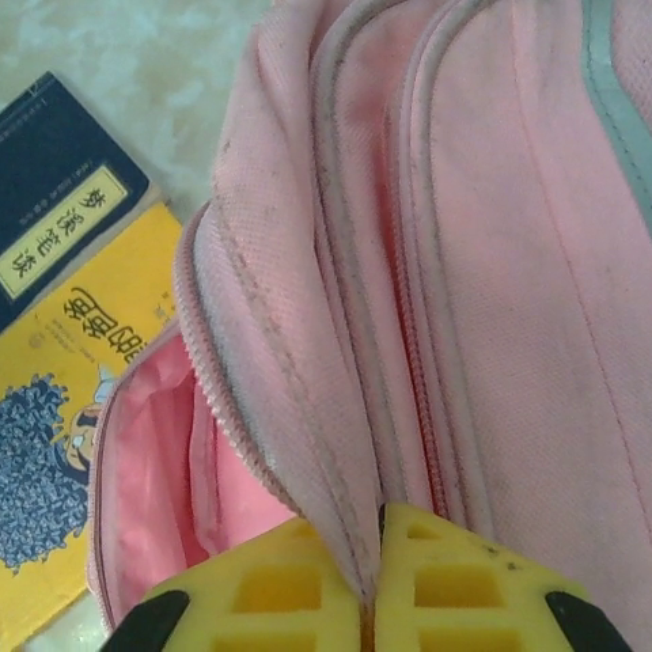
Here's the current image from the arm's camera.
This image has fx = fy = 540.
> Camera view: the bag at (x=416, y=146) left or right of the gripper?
Hmm, right.
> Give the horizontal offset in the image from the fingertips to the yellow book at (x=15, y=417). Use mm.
193 millimeters left, approximately.
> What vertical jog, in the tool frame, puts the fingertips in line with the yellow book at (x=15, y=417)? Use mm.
Move 97 millimeters down.
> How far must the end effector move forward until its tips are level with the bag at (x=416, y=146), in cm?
8.7 centimeters or so.
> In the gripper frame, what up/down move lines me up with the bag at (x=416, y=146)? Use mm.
It's 54 millimeters up.
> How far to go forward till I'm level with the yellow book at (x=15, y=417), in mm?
Around 174 millimeters forward.
